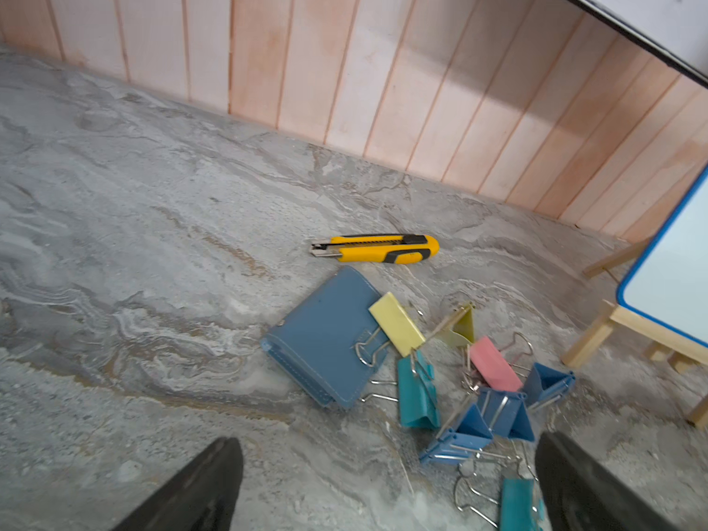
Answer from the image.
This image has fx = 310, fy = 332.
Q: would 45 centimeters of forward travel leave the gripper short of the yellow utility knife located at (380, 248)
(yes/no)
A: no
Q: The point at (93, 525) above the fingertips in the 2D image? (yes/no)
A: no
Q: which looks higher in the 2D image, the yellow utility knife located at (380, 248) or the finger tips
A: the yellow utility knife located at (380, 248)
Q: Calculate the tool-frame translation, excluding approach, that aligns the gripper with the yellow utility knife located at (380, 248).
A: 1.0 centimeters to the left, 4.5 centimeters down
